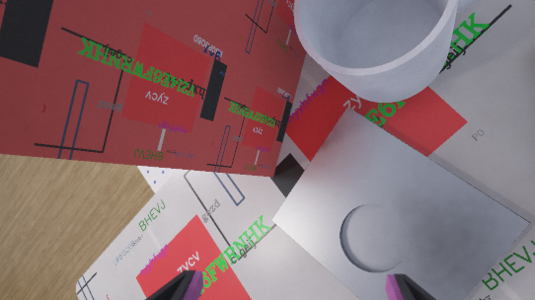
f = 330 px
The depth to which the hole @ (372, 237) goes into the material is 0.7 centimeters.
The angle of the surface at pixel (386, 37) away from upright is 90 deg.
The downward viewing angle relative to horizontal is 60 deg.
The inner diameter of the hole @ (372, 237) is 5.3 centimeters.
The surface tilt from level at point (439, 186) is 0 deg.
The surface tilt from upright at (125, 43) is 0 deg.
